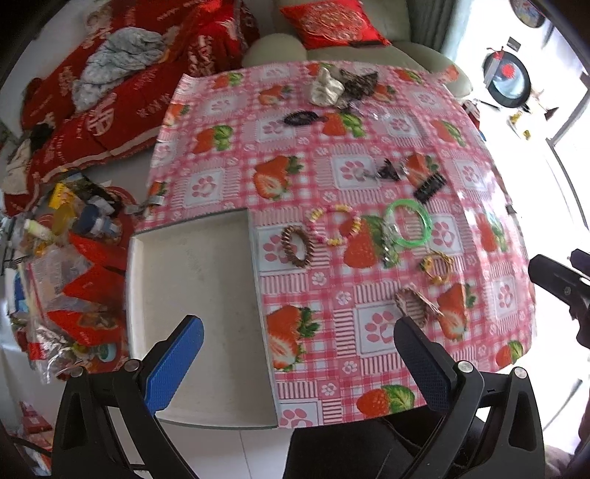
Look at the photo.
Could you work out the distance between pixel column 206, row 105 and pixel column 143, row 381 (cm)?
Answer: around 57.6 cm
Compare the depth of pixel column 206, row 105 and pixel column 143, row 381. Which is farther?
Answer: pixel column 206, row 105
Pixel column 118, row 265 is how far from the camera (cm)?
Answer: around 45.7 cm
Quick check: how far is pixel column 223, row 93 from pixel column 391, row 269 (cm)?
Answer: around 54.8 cm
